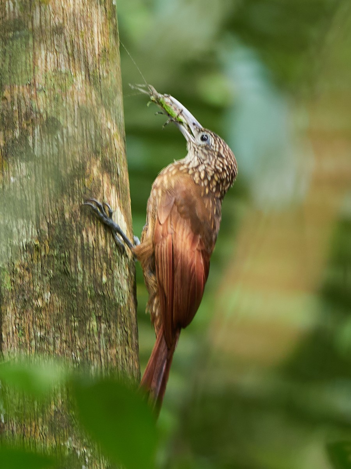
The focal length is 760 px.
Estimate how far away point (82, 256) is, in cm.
40.7
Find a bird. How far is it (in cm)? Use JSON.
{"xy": [178, 238], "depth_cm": 51.1}
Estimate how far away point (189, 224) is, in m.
0.52
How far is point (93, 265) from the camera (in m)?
0.41
